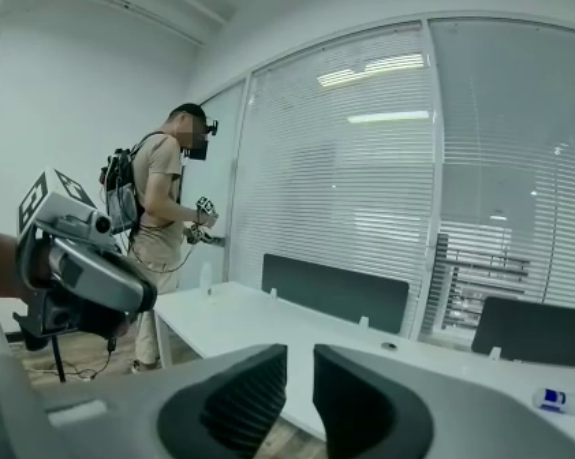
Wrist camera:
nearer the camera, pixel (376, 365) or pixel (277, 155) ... Pixel (376, 365).
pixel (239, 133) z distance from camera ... 56 in.
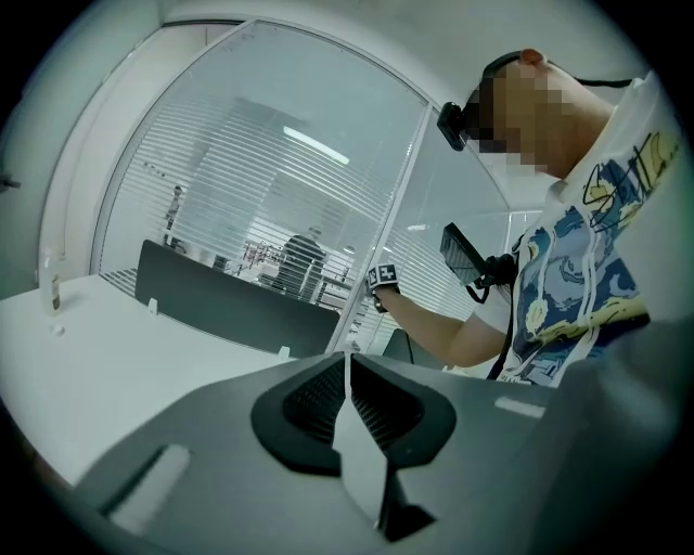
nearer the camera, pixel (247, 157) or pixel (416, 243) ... Pixel (247, 157).
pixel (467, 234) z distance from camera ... 36 in.
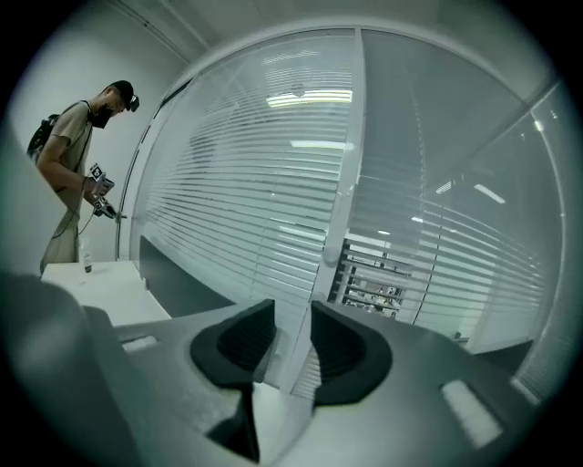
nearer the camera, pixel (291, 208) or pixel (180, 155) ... Pixel (291, 208).
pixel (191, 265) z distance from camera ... 14 in.
